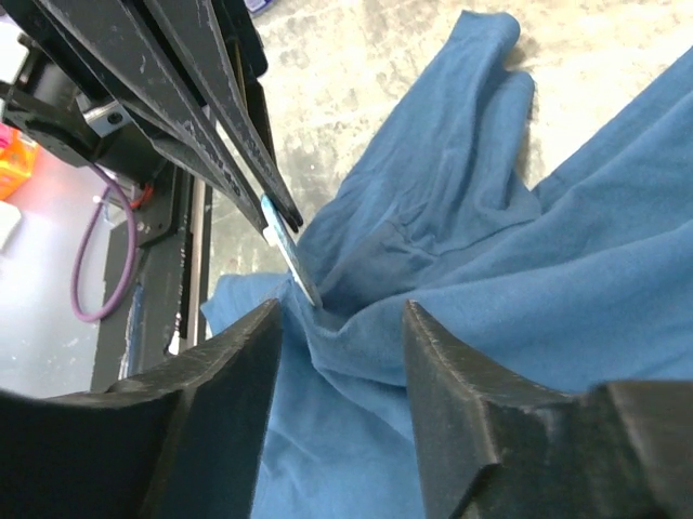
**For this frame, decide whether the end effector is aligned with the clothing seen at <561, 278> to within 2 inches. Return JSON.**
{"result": false}

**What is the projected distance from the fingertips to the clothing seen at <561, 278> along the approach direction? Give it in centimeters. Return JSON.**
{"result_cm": 2.7}

